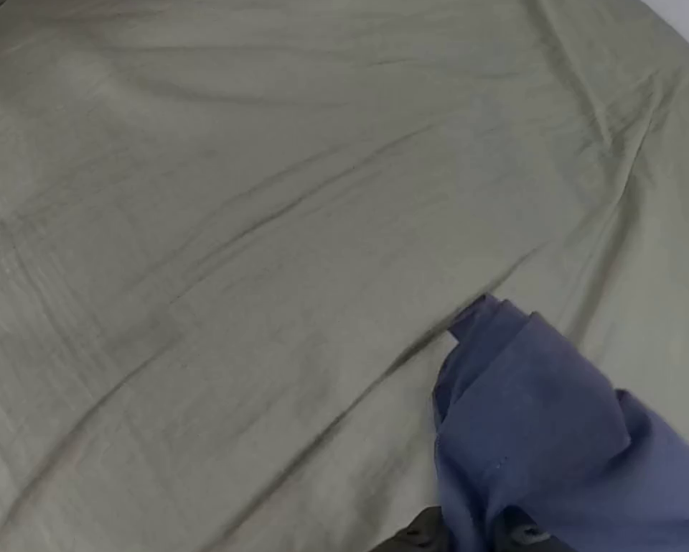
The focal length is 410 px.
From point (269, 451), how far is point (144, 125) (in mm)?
146

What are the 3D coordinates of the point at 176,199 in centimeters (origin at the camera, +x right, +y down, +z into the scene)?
(-6.6, -3.1, 15.4)

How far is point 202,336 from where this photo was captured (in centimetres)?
13.1

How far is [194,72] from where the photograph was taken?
7.49 inches

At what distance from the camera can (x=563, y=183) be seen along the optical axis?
206 mm

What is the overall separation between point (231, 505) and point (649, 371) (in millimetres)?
197

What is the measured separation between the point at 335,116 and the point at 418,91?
0.06 metres

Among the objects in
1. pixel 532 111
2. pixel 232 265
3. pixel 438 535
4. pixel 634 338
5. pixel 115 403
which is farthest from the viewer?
pixel 532 111

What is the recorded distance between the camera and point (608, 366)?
0.511 feet

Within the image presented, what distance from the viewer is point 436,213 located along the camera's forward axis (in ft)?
0.57

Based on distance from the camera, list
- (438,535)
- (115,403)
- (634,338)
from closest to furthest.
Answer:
(438,535), (115,403), (634,338)

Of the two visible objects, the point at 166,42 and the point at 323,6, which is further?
the point at 323,6

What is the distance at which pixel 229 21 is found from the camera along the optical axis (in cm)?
21.7

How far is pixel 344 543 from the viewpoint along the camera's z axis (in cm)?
10.7

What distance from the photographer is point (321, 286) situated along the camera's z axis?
147 mm

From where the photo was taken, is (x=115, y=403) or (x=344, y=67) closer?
(x=115, y=403)

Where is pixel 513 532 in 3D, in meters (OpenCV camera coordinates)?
(0.036, 0.058, 0.074)

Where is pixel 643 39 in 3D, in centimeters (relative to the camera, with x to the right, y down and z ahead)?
(40.3, -38.6, 43.8)

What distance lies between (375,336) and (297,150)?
3.50 inches

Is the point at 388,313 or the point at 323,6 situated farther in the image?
the point at 323,6

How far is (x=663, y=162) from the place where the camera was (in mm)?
261

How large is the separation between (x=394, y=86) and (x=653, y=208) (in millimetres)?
191

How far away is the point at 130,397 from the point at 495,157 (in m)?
0.20
